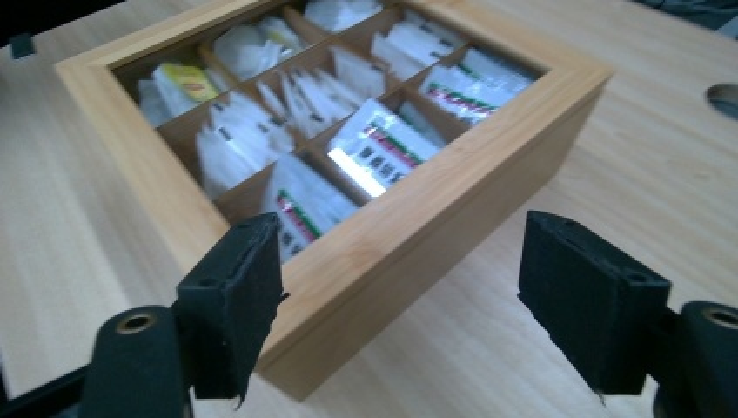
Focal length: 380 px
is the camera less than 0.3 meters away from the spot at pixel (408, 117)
yes
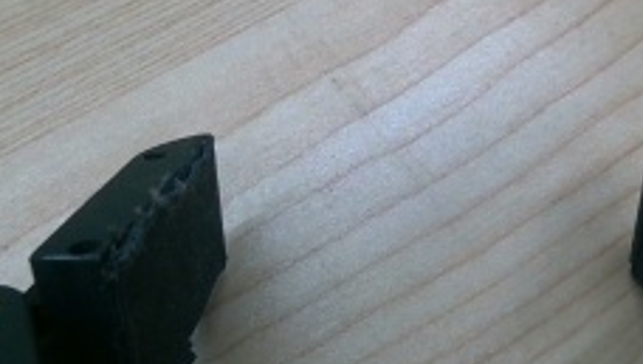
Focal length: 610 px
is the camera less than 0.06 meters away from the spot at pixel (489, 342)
no
